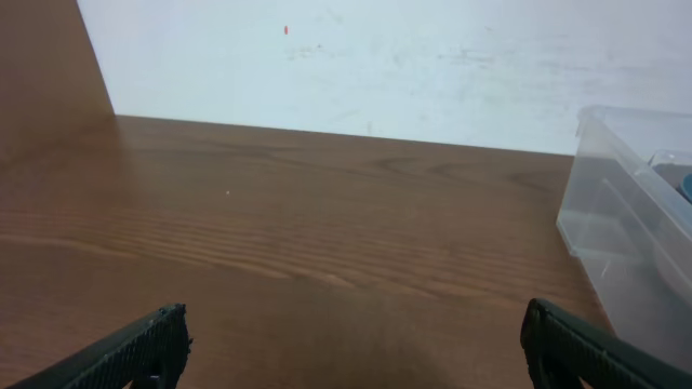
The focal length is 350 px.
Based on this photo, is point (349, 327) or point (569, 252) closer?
point (349, 327)

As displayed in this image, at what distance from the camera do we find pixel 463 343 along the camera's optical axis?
27.9 cm

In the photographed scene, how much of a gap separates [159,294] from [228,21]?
0.428 meters

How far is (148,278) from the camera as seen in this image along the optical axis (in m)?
0.325

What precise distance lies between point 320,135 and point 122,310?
1.343 feet

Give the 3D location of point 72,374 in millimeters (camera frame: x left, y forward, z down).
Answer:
(47, 60, 31)

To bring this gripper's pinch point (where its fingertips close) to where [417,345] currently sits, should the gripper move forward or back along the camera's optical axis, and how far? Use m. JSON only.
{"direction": "forward", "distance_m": 0.181}

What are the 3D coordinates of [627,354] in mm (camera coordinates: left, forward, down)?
(-51, 64, 29)

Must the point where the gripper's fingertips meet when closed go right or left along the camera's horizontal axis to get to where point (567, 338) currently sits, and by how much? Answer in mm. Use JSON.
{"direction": "right", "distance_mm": 49}

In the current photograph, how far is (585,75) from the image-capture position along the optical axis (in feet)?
1.712

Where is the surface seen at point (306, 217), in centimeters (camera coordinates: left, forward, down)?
(4.9, 41.4, 2.6)

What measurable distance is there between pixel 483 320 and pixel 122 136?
2.010 ft

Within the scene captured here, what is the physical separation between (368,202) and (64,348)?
320mm

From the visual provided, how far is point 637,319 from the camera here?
26.0 centimetres

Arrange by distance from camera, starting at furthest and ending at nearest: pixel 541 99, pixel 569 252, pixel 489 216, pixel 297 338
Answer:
1. pixel 541 99
2. pixel 489 216
3. pixel 569 252
4. pixel 297 338

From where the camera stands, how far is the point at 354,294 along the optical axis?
1.040 ft

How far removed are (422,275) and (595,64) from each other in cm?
43.5

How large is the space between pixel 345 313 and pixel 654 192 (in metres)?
0.238

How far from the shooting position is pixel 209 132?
0.616 meters

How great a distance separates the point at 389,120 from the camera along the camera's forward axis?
23.54 inches

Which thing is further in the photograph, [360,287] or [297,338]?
[360,287]

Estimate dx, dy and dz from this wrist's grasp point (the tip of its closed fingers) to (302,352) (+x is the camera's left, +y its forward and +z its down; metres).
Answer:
(0.034, 0.172, 0.086)

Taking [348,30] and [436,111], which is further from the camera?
[436,111]

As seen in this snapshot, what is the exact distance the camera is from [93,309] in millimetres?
293

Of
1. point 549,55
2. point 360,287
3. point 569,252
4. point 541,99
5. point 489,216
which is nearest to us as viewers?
point 360,287

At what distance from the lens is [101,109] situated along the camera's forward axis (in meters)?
0.626

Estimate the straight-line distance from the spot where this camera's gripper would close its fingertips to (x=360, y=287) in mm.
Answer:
236
